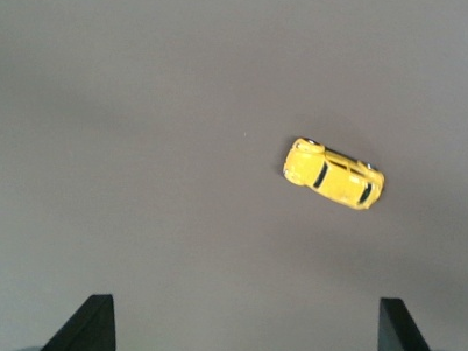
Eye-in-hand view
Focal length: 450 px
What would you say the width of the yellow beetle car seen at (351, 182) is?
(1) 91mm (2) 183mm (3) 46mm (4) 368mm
(3) 46mm

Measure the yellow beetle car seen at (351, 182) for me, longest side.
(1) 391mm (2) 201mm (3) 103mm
(3) 103mm

